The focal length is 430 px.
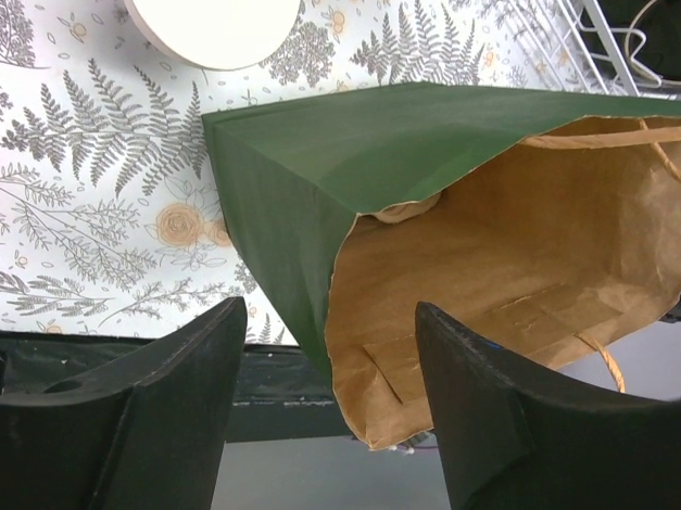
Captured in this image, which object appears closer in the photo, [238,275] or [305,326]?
[305,326]

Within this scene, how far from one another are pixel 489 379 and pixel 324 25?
36.6 centimetres

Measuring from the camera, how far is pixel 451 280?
0.982 ft

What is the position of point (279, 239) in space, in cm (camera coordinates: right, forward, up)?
(-2.9, 20.1, 0.7)

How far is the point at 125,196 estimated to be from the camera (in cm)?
34.5

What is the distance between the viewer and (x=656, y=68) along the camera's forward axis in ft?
1.505

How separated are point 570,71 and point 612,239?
33.9 centimetres

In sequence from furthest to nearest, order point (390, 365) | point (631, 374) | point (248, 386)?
point (631, 374), point (248, 386), point (390, 365)

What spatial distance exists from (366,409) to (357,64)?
31.9 centimetres

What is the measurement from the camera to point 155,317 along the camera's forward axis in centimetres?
39.2

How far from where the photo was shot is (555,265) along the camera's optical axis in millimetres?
304

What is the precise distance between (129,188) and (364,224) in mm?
208

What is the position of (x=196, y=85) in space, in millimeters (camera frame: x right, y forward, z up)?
(-116, 339, 137)

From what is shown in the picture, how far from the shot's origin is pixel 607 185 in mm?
270

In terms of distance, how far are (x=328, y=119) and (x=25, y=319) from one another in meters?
0.299

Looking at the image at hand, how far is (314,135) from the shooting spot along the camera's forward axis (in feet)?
0.725

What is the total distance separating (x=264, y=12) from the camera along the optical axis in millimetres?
226

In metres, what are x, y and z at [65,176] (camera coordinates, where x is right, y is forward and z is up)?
(-0.211, 0.320, 0.060)

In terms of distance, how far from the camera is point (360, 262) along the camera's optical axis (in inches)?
13.23

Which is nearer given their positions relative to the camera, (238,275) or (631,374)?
(238,275)

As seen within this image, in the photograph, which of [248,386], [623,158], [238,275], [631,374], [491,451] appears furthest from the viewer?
[631,374]

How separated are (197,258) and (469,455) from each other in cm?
34.3

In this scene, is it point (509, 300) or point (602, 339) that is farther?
point (509, 300)
